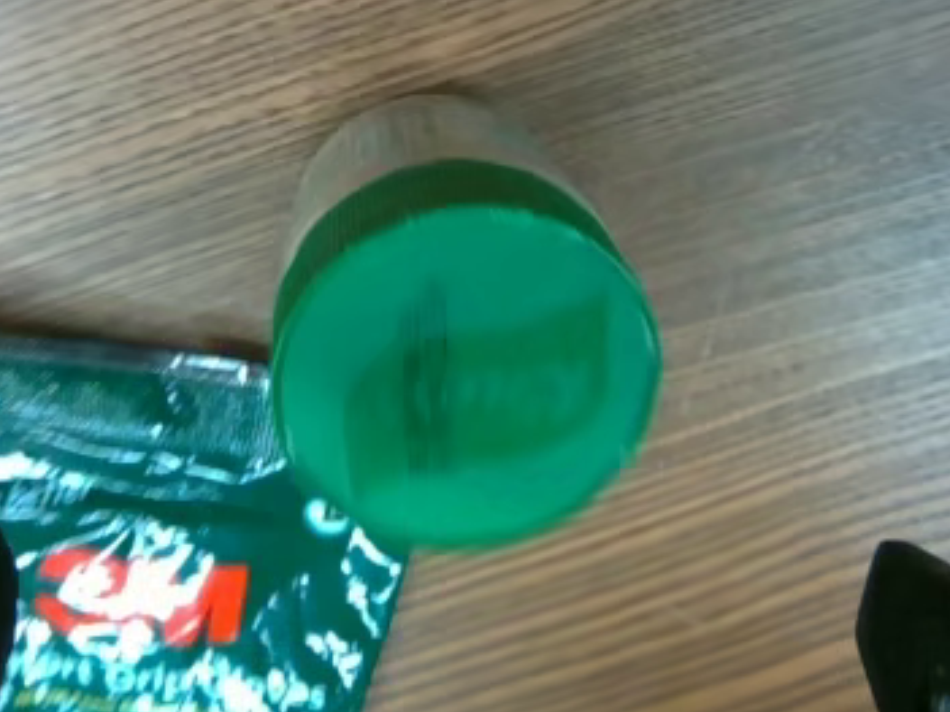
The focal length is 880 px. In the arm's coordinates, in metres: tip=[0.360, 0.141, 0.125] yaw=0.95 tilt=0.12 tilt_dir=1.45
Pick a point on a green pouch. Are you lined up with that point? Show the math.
Green pouch: pixel (209, 588)
Spot straight below the gripper: (404, 361)
Gap right in the picture ≈ -0.051 m
Gap up in the picture ≈ -0.108 m
Picture right, in the arm's axes = (cos(yaw), sin(yaw)) = (cos(0.95), sin(0.95)) = (0.582, 0.813)
Picture up, in the arm's axes = (-sin(yaw), cos(yaw)) = (-0.813, 0.582)
Move = gap right × picture right + gap up × picture up = -0.051 × (0.582, 0.813) + (-0.108) × (-0.813, 0.582) = (0.058, -0.104) m
Target = tip + move = (0.360, 0.141) + (0.058, -0.104) = (0.418, 0.037) m
Distance to move = √(0.058² + (-0.104)²) = 0.119 m
Lined up (within 0.02 m)? 0.119 ≥ 0.02, so no
